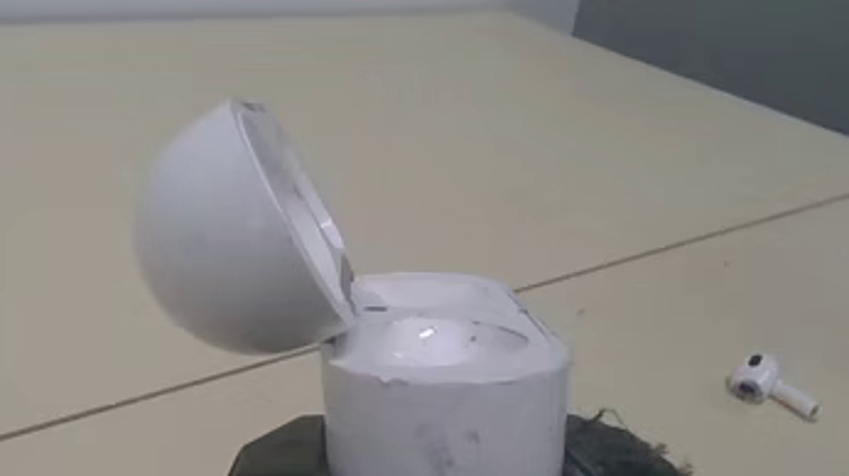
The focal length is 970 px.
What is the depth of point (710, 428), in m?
0.308
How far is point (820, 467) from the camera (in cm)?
29.8
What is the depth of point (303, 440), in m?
0.087
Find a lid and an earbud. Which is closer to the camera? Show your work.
Lid: pixel (244, 266), depth ≈ 7.5 cm
Earbud: pixel (756, 379), depth ≈ 32.1 cm
Depths: 7.5 < 32.1
Closer: lid
